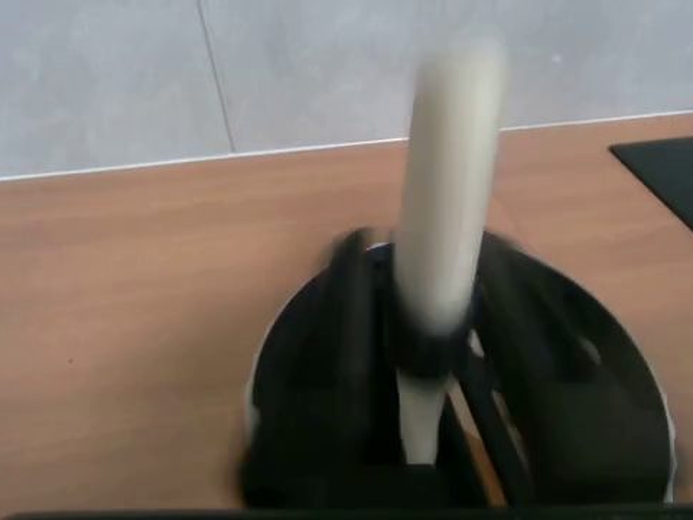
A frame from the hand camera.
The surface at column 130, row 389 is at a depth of 39 cm.
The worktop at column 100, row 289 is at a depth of 46 cm.
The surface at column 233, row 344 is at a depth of 42 cm.
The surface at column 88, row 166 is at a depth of 64 cm.
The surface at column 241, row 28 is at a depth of 55 cm.
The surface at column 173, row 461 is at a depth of 35 cm.
